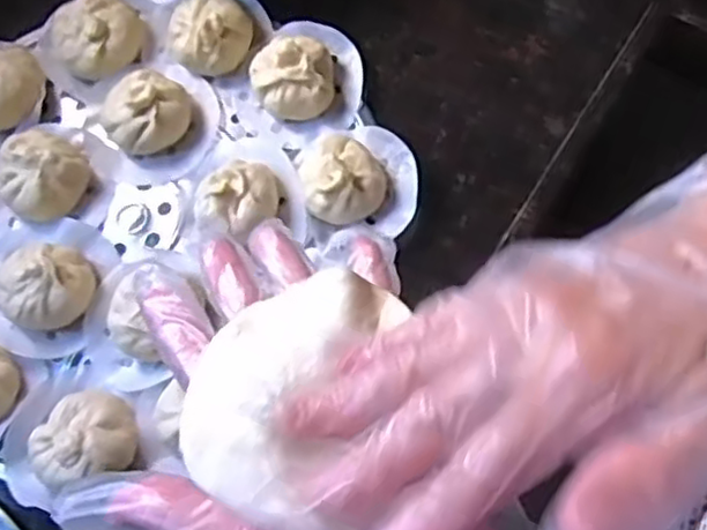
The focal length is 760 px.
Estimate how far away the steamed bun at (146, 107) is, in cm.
53.2
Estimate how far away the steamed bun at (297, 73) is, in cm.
53.3
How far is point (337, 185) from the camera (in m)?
0.486
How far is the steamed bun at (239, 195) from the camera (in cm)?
50.6
